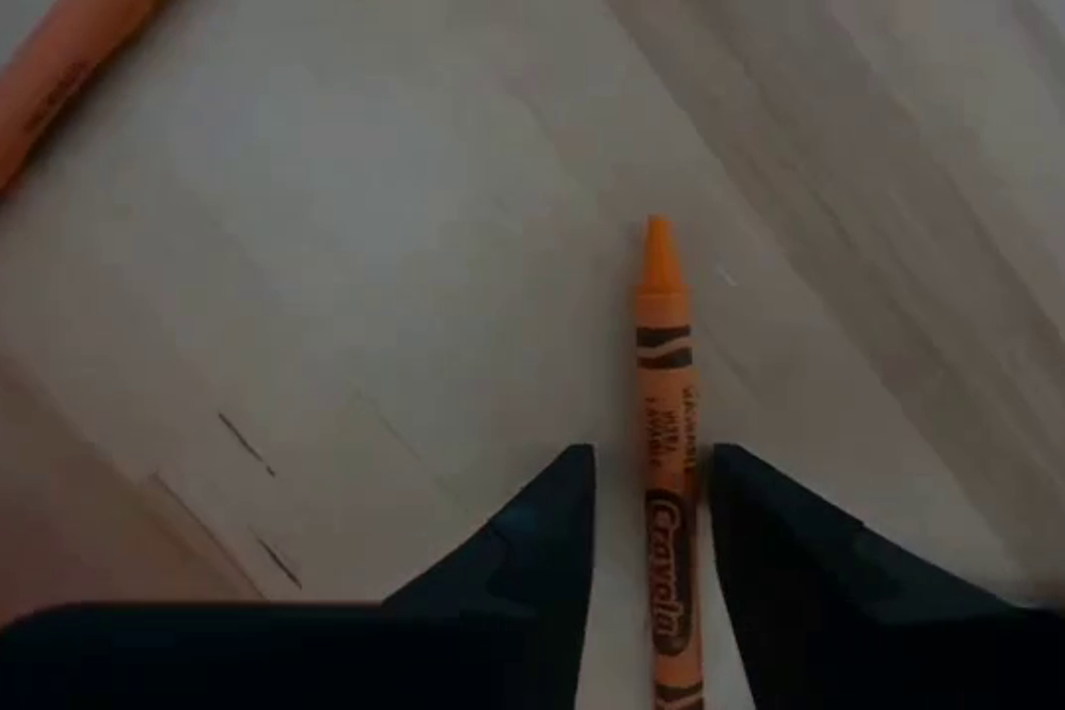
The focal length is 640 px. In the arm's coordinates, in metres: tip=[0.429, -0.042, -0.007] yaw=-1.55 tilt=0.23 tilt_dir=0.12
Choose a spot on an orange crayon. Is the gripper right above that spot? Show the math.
Orange crayon: pixel (663, 474)
Going straight down, the gripper lands at: (655, 465)
Offset right in the image ≈ 0.000 m
Offset up in the image ≈ 0.001 m
Image right, in the arm's axes = (cos(yaw), sin(yaw)) = (cos(-1.55), sin(-1.55)) = (0.021, -1.000)
Image up, in the arm's axes = (-sin(yaw), cos(yaw)) = (1.000, 0.021)
Move = offset right × image right + offset up × image up = 0.000 × (0.021, -1.000) + 0.001 × (1.000, 0.021) = (0.001, 0.000) m
Goal = tip + move = (0.429, -0.042) + (0.001, 0.000) = (0.430, -0.042) m
Length of the move = √(0.001² + 0.000²) = 0.001 m
Lined up (within 0.02 m)? 0.001 < 0.02, so yes
